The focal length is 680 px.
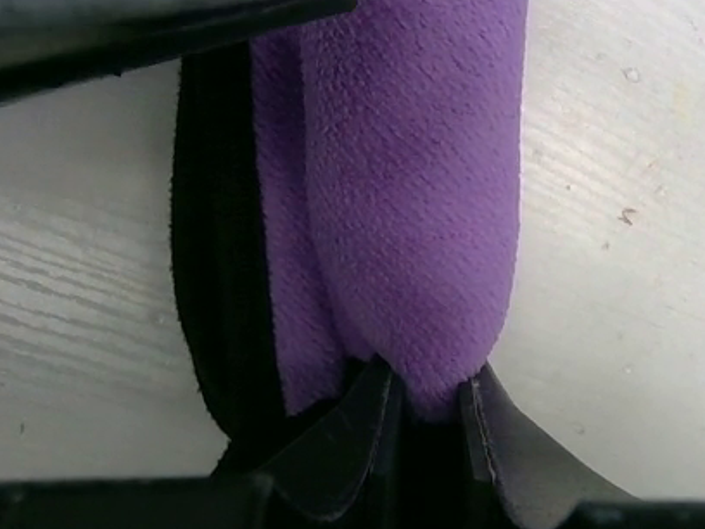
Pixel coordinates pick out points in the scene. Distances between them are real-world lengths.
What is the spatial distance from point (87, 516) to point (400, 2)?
11.0 cm

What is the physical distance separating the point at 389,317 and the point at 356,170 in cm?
2.8

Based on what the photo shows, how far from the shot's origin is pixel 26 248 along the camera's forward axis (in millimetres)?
158

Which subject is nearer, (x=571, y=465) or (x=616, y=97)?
(x=571, y=465)

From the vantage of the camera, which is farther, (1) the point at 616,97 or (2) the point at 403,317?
(1) the point at 616,97

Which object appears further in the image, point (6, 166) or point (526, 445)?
point (6, 166)

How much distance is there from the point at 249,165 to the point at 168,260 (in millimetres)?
28

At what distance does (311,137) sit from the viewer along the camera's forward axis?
135 mm

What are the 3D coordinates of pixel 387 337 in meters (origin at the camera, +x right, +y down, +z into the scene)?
(0.007, 0.014, 0.131)

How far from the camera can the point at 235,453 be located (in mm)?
156

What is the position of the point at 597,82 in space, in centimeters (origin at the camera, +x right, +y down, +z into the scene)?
(6.1, -4.6, 16.5)

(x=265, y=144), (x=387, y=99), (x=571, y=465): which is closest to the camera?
(x=571, y=465)

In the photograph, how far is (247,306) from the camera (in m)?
0.159

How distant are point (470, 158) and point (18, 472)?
0.123 metres

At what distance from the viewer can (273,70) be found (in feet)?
0.491

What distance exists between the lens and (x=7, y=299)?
0.158 metres

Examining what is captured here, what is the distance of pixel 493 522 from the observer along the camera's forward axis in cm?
6.3

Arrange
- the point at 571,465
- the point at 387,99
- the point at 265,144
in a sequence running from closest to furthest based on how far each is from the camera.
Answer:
the point at 571,465 → the point at 387,99 → the point at 265,144

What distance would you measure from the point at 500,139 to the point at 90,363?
0.103 metres

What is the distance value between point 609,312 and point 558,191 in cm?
3.4

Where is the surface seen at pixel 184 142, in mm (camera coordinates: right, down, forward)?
(-36, -27, 156)

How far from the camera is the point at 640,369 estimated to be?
172mm

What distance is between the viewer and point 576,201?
0.547 feet
